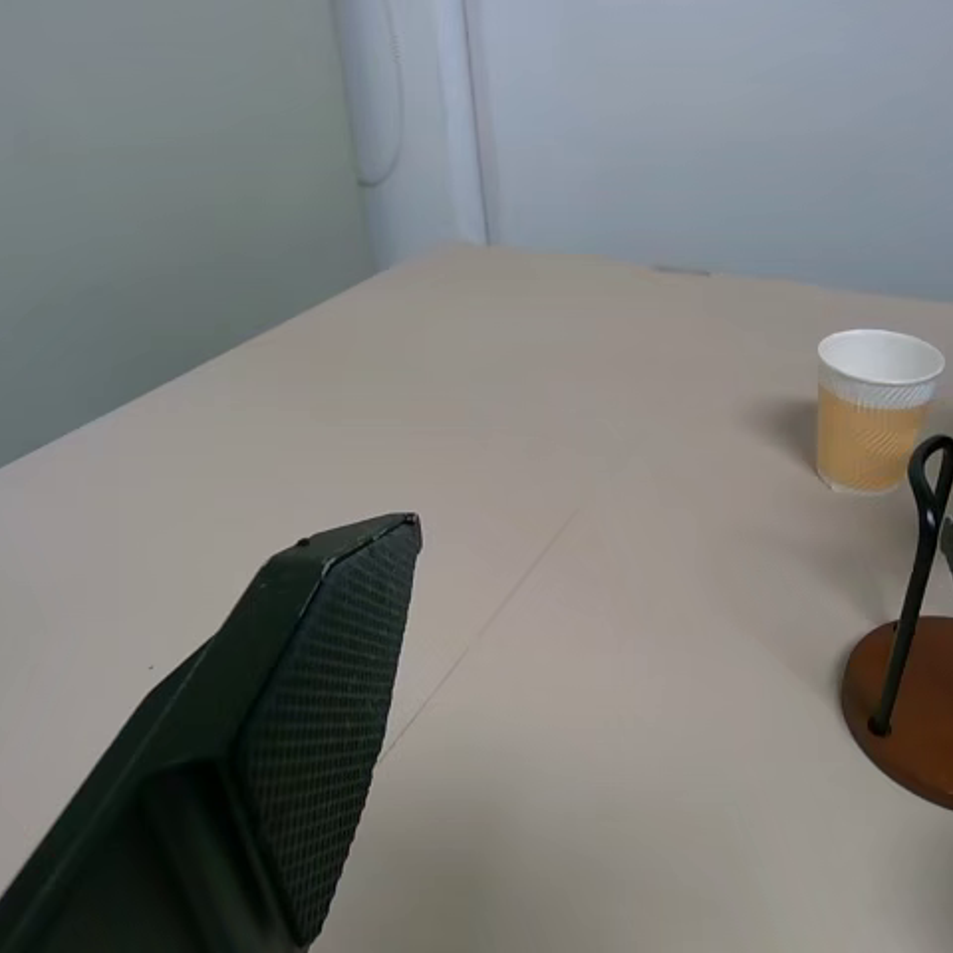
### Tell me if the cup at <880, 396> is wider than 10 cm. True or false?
False

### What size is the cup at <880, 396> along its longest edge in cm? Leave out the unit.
9.5

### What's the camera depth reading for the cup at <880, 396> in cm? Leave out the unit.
41.4

